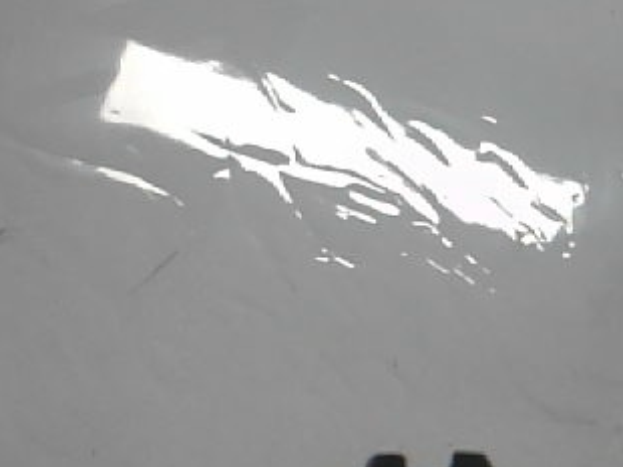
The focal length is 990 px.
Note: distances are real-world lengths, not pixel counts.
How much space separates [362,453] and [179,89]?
4.35 inches

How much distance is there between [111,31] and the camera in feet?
0.893

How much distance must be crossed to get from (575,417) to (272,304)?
0.340 ft

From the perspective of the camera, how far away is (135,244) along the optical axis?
0.855 ft

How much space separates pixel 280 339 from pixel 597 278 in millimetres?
112

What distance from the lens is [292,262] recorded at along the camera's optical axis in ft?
0.903

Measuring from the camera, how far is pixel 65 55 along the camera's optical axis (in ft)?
0.872

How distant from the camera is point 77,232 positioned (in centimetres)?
25.6

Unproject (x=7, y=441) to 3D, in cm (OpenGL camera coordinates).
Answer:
(-6.9, -4.8, -23.9)

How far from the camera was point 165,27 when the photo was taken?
27.8cm

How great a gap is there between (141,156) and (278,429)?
0.080 m

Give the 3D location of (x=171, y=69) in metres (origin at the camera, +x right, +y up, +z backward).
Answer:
(-0.037, 0.044, -0.276)

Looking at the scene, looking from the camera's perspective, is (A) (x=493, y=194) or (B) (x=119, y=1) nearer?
(B) (x=119, y=1)

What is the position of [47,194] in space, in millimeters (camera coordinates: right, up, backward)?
(-64, 10, -255)

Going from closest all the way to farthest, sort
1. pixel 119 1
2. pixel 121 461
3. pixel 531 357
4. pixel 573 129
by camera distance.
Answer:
pixel 121 461 → pixel 119 1 → pixel 531 357 → pixel 573 129

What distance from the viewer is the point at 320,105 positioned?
0.291 metres

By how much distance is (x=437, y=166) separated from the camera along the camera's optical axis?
30.1 cm

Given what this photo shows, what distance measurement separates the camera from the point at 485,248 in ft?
0.986

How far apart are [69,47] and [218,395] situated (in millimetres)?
97

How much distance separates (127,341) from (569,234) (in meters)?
0.145

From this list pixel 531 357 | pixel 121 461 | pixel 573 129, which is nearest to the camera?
pixel 121 461

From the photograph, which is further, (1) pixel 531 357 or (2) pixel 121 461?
(1) pixel 531 357

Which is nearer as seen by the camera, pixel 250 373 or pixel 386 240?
pixel 250 373
